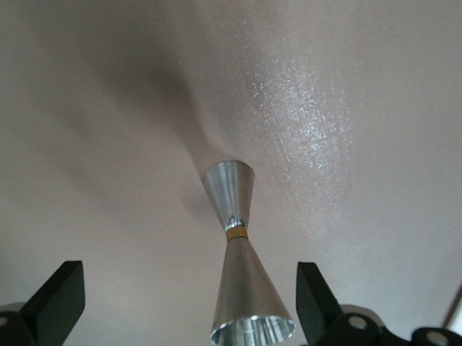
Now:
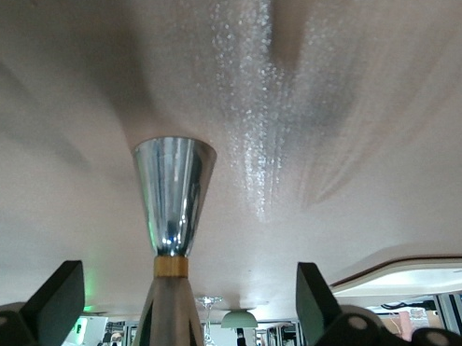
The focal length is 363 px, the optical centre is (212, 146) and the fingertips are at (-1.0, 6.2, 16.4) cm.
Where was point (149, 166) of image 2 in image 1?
[213, 181]
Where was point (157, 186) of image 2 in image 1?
[219, 191]
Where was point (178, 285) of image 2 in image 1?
[242, 242]
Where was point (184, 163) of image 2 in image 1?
[233, 174]
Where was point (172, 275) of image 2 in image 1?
[237, 235]
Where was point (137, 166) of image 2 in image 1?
[207, 187]
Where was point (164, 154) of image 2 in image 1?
[220, 171]
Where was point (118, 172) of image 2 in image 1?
[196, 200]
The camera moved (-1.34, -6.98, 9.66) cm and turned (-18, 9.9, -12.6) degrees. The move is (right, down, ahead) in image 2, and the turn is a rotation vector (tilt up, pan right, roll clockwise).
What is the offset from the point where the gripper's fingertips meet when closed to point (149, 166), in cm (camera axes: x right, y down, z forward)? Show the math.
Same point in image 1: (213, 181)
Lens distortion: small
Without the rotation = (213, 181) rotated by (18, -9.9, 12.6) degrees = (154, 58)
Disparity in y = 58 − 166 = -108 px
Pixels from centre = 58 − 146 = -88 px
Depth = (focal length × move down − pixels from centre × move ahead) ÷ disparity = (363 × (-6.98) − (-88) × 9.66) ÷ (-108) = (-2533.74 − (-850.08)) ÷ (-108) = -1683.66 ÷ (-108) = 15.6 cm
Right of the camera = (x − centre x) × depth ÷ focal length = (149 − 212) × 15.6 ÷ 363 = -2.7 cm
Down from the camera = (y − centre y) × depth ÷ focal length = (166 − 146) × 15.6 ÷ 363 = 0.9 cm
Offset = (right, down, depth) − fingertips = (-2.7, 0.9, 15.6) − (-1.0, 6.2, 16.4) = (-1.7, -5.3, -0.8) cm
Would closing now pinch that exact spot? no
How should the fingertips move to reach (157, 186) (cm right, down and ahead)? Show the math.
Same point in image 1: (219, 191)
Lens distortion: small
Without the rotation = (219, 191) rotated by (18, -9.9, 12.6) degrees = (158, 70)
Disparity in y = 70 − 186 = -116 px
Pixels from centre = 70 − 146 = -76 px
Depth = (focal length × move down − pixels from centre × move ahead) ÷ disparity = (363 × (-6.98) − (-76) × 9.66) ÷ (-116) = (-2533.74 − (-734.16)) ÷ (-116) = -1799.58 ÷ (-116) = 15.5 cm
Right of the camera = (x − centre x) × depth ÷ focal length = (157 − 212) × 15.5 ÷ 363 = -2.3 cm
Down from the camera = (y − centre y) × depth ÷ focal length = (186 − 146) × 15.5 ÷ 363 = 1.7 cm
Offset = (right, down, depth) − fingertips = (-2.3, 1.7, 15.5) − (-1.0, 6.2, 16.4) = (-1.3, -4.5, -0.9) cm
Would closing now pinch that exact spot? no
